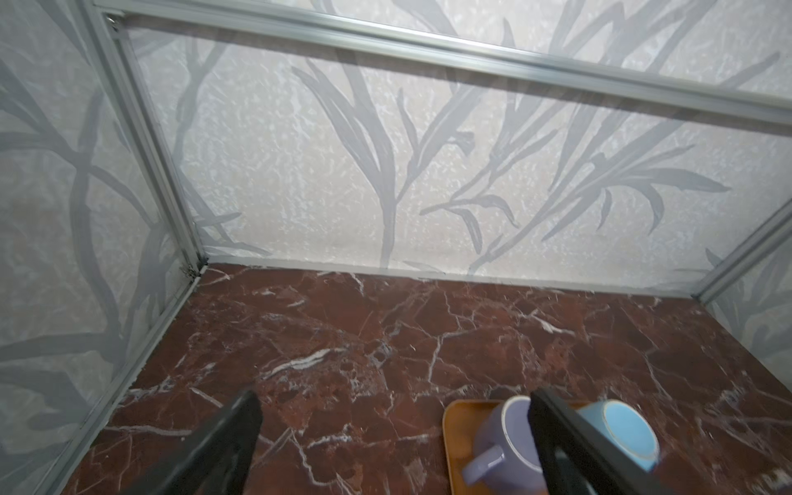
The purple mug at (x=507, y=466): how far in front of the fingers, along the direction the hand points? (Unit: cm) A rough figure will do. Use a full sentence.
Along the gripper's pointing direction, the purple mug at (x=507, y=466) lies ahead of the fingertips by 11 centimetres.
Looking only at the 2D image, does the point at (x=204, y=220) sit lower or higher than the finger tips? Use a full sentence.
In the 2D image, the point at (x=204, y=220) appears higher than the finger tips.
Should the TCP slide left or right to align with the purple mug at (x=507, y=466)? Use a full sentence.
To reach the purple mug at (x=507, y=466), the hand has to go right.
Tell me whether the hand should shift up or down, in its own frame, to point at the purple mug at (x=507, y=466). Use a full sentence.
For pointing at the purple mug at (x=507, y=466), the required vertical shift in gripper coordinates is down.
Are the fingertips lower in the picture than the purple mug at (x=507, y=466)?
No.
